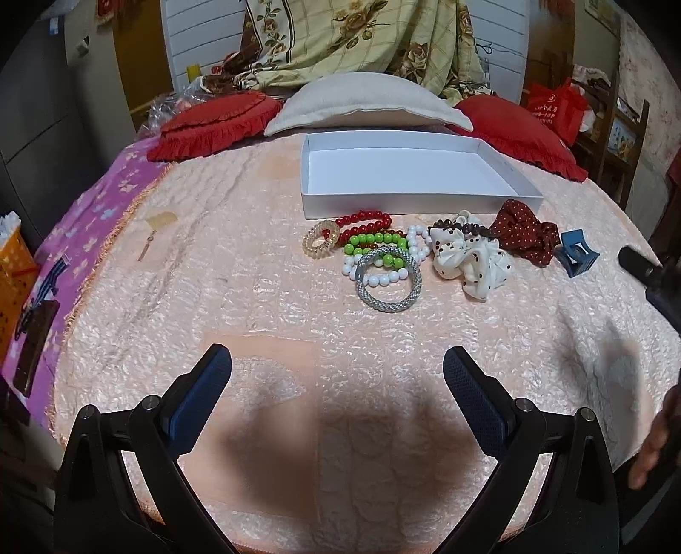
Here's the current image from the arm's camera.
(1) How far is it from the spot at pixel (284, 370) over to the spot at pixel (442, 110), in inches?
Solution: 20.9 in.
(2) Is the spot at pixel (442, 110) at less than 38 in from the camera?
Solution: Yes.
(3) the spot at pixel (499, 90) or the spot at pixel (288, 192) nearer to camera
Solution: The spot at pixel (288, 192).
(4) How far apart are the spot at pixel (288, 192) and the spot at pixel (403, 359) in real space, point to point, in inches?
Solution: 10.1 in.
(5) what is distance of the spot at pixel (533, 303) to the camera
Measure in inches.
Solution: 8.0 in.
